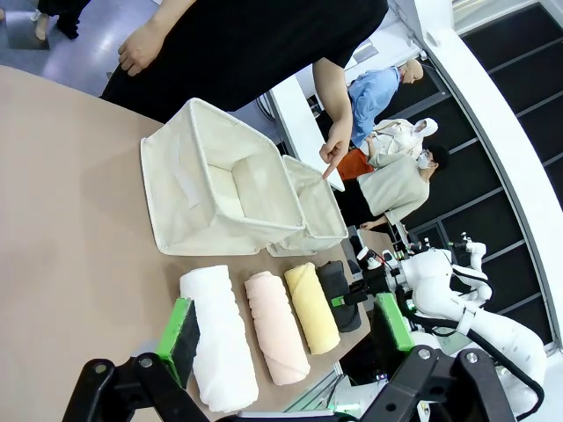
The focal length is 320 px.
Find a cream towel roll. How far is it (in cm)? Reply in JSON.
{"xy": [278, 334], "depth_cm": 54.3}
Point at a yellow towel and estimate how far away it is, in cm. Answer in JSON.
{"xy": [305, 290], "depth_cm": 71.2}
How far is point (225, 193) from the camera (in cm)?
68.5
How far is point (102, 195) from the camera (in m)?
0.409
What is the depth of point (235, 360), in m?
0.399
